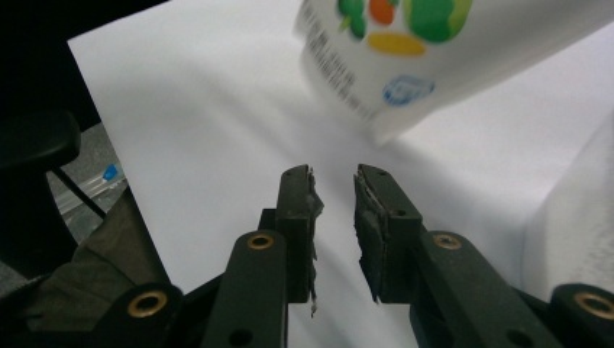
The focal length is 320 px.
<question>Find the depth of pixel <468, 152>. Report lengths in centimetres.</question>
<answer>16.4</answer>
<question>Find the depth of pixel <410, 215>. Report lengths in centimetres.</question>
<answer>7.3</answer>
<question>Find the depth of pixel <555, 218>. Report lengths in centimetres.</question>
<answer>13.4</answer>
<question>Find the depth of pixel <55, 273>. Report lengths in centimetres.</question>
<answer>29.4</answer>
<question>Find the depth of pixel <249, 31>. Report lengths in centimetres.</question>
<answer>28.6</answer>
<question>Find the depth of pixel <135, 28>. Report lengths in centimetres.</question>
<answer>33.0</answer>
